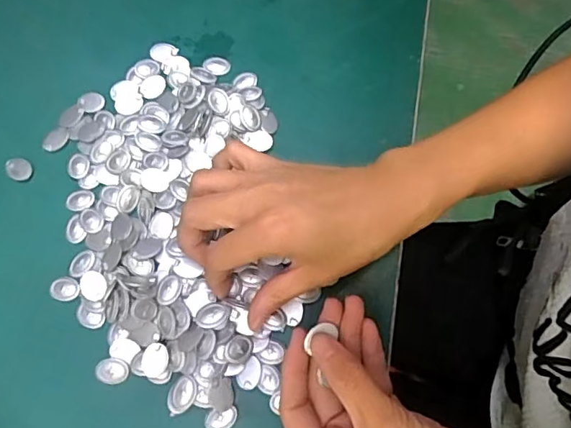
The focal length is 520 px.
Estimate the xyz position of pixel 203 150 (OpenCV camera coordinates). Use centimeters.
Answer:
(-5.5, -4.3, 34.9)

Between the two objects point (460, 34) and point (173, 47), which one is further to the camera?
point (460, 34)

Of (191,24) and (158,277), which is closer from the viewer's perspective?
(158,277)

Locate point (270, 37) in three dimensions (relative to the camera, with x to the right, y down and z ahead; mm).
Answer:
(-12, -135, 395)

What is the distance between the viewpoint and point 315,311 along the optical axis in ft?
1.075

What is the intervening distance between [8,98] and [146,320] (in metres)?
0.190

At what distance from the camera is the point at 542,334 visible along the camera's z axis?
0.276 meters

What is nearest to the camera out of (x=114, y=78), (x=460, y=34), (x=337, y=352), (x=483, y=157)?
(x=337, y=352)

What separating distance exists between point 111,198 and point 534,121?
27.2 centimetres

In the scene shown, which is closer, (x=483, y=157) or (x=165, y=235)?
(x=483, y=157)

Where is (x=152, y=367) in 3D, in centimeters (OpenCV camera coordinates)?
(-7.9, 9.0, 31.1)

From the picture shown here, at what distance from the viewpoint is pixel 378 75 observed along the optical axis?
383 mm

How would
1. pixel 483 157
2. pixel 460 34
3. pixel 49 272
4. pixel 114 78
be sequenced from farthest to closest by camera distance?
pixel 460 34
pixel 114 78
pixel 49 272
pixel 483 157

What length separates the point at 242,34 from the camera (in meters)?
0.393

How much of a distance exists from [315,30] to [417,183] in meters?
0.178

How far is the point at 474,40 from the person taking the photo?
4.253 feet

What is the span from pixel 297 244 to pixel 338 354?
0.191 ft

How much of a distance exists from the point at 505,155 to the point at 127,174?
0.238 meters

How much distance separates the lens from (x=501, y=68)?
1.273 m

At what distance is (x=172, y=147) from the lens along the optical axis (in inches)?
13.71

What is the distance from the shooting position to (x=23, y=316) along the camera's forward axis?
32.3 centimetres

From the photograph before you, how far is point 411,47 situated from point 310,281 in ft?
0.681

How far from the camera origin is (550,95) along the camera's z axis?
12.77 inches
